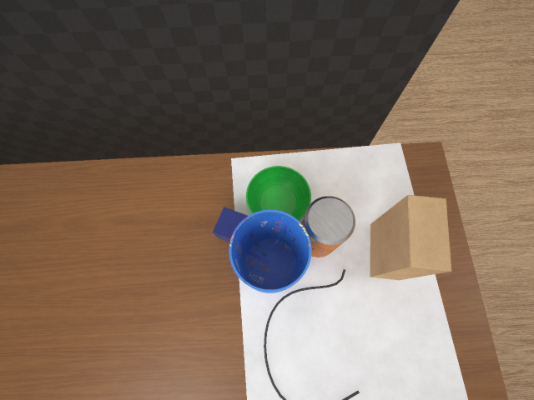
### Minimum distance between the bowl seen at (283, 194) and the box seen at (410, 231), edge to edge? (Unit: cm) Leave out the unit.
10.7

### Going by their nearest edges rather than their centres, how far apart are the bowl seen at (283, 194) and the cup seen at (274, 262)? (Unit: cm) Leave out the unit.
0.8

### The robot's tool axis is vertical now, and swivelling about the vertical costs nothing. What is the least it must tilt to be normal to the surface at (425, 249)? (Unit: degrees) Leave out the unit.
0

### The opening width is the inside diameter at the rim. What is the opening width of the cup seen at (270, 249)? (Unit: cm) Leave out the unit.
9.0

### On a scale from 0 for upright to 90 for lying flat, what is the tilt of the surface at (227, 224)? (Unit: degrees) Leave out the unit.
90

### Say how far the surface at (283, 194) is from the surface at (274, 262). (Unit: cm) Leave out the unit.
11.9

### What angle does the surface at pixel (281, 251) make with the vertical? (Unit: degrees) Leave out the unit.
90

